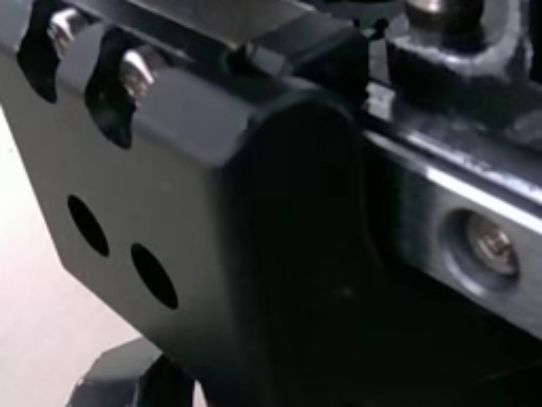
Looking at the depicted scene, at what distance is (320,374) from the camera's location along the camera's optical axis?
0.209 ft

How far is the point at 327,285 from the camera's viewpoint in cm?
6.1

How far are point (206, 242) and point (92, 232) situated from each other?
1.9 cm

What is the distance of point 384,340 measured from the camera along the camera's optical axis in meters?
0.065

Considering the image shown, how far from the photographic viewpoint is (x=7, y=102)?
0.250ft

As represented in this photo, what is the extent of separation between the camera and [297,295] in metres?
0.060

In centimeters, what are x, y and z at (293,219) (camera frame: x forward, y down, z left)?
(5.8, 0.1, -0.2)

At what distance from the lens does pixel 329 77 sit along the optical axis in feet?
0.194

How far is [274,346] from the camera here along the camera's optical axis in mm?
61

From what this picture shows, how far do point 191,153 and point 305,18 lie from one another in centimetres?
1.4

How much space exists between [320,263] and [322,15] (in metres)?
0.018

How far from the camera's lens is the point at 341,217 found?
0.197 feet

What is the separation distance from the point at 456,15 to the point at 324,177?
15 mm

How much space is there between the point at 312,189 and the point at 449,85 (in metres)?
0.012

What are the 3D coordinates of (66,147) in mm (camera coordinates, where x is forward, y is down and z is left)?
(71, -4, 17)

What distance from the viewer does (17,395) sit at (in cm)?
12.1

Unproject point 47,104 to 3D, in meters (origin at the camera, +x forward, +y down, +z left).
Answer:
(0.070, -0.008, 0.018)
